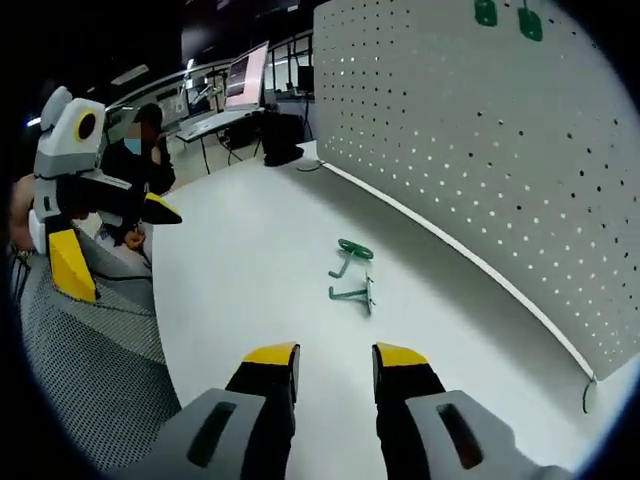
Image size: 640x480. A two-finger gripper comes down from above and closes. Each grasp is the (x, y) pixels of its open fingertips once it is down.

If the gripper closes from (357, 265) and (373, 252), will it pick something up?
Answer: Yes

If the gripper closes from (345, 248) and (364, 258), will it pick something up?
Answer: No

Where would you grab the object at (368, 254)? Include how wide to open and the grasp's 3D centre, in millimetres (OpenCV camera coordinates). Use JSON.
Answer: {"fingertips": [[338, 270], [369, 243]], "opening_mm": 57, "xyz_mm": [27, 12, 243]}

